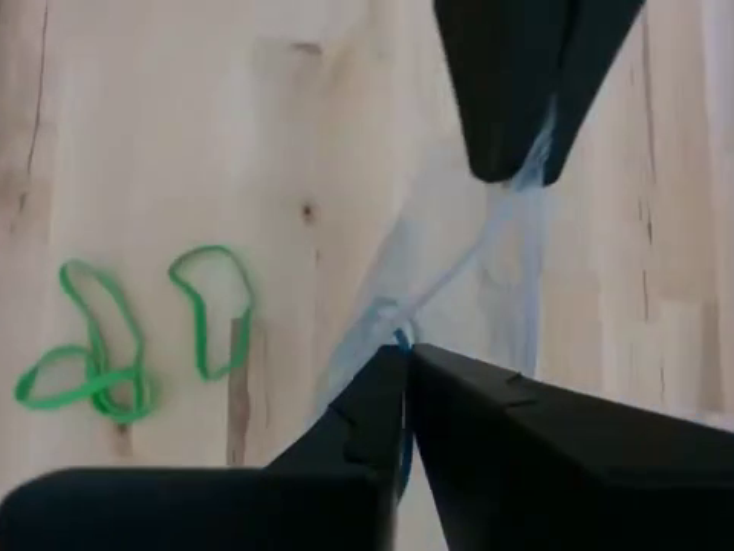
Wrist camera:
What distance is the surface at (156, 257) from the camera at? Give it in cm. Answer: Approx. 24.9 cm.
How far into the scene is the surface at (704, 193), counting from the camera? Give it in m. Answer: Approx. 0.330 m.
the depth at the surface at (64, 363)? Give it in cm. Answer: Approx. 23.5 cm.
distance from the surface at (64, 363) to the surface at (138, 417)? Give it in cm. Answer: Approx. 4.4 cm.
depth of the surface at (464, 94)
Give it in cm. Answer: Approx. 8.6 cm.
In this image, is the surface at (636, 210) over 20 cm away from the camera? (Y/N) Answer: Y.
